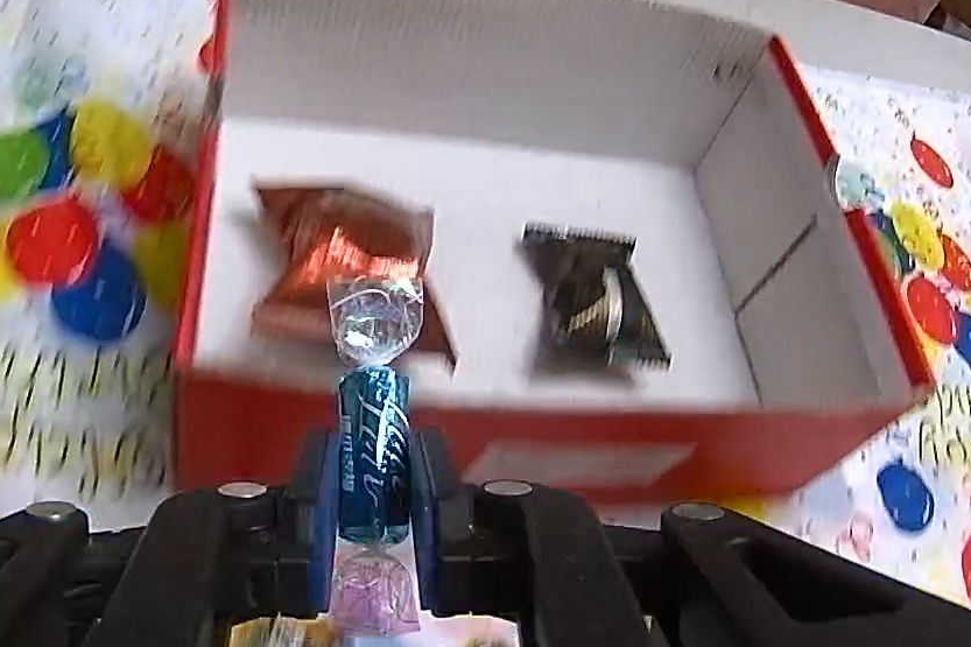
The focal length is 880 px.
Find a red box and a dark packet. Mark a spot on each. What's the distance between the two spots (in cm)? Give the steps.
Red box: pixel (616, 455), depth ≈ 28.8 cm
Dark packet: pixel (598, 297), depth ≈ 37.4 cm
Difference in the image plane ≈ 5.1 cm
Depth difference = 37.4 − 28.8 = 8.6 cm
Total distance = √(difference in the image plane² + depth difference²) = √(5.1² + 8.6²) = 10.0 cm
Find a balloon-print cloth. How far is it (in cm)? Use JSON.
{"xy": [9, 210], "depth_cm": 38.1}
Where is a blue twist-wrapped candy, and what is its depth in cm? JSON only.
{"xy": [373, 455], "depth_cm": 13.1}
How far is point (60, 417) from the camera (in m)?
0.327
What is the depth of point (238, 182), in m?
0.417
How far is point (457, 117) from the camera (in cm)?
44.9
